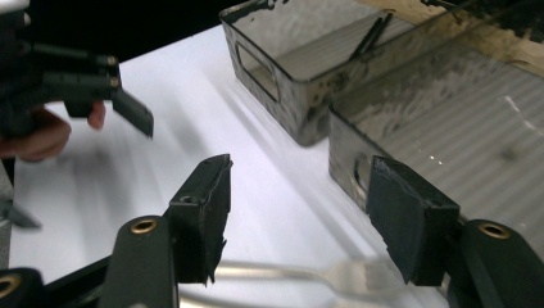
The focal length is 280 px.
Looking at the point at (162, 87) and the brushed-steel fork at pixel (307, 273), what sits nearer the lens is the brushed-steel fork at pixel (307, 273).
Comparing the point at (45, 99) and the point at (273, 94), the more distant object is the point at (273, 94).
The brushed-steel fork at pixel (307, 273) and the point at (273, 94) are 16.5 centimetres apart.
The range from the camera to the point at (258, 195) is 23.6 centimetres.
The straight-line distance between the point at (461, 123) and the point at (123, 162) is 32.8 centimetres.
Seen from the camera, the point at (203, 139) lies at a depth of 28.9 centimetres.
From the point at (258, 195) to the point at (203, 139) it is 9.4 centimetres.
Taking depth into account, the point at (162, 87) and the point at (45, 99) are 16.7 centimetres apart.
